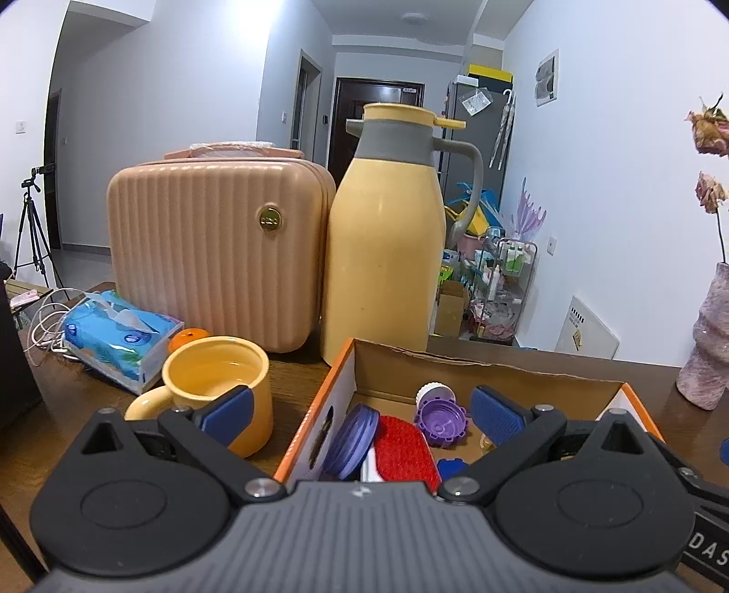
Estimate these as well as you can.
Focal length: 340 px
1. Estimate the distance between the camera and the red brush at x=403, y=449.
24.5 centimeters
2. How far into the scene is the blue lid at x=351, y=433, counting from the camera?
24.4 centimeters
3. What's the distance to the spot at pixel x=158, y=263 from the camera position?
37.9 centimeters
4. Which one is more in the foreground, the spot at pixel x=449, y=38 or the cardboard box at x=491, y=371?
The cardboard box at x=491, y=371
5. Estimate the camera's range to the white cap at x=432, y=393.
33.9 centimeters
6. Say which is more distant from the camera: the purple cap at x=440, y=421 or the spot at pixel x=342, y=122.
The spot at pixel x=342, y=122
